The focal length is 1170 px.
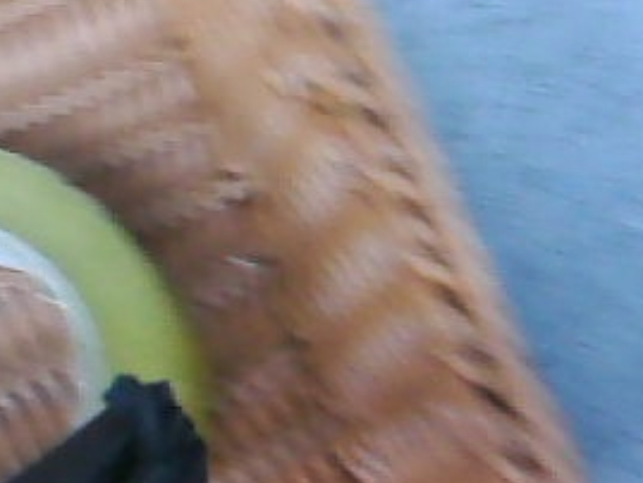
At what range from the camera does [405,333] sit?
0.777 feet

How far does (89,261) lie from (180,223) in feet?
0.170

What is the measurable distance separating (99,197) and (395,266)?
3.65 inches

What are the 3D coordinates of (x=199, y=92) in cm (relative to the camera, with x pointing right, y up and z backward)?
(-2.9, 3.6, -28.8)

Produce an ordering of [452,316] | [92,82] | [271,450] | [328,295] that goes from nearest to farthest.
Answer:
[452,316], [328,295], [271,450], [92,82]

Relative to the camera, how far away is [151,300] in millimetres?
248

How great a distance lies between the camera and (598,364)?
297mm

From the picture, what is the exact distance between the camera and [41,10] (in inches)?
12.22

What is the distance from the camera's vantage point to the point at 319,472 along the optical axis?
0.278m

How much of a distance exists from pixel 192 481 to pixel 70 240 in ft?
0.463

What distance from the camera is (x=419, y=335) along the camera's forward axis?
0.235 m

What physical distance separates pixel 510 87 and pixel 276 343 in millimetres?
95

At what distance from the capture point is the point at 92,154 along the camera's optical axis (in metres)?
0.301

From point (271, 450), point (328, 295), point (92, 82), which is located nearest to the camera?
point (328, 295)

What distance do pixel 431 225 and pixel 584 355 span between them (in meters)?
0.081

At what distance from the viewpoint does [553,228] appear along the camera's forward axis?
305 millimetres

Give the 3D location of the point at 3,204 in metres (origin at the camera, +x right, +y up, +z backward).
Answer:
(-0.063, 0.008, -0.248)

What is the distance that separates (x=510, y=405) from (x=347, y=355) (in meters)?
0.043

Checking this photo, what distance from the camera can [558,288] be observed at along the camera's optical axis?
0.301 meters

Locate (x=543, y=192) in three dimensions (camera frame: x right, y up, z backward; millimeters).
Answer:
(59, 13, -308)

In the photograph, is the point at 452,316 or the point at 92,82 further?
the point at 92,82

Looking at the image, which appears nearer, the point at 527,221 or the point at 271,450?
the point at 271,450

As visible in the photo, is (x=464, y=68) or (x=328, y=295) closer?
(x=328, y=295)
